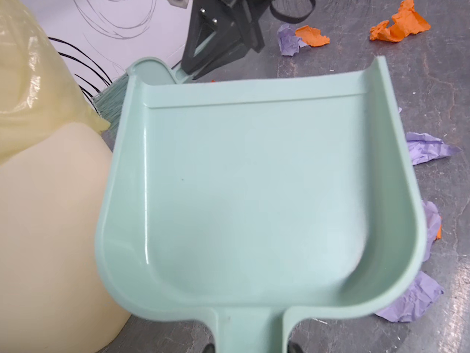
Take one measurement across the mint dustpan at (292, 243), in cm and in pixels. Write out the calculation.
Real span ~ 13.4 cm
Edge pixels: (95, 245), (424, 243)
Apparent span = sqrt((424 - 95)**2 + (245 - 243)**2) = 329 px
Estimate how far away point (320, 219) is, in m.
0.129
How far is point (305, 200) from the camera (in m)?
0.132
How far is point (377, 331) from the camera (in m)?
0.260
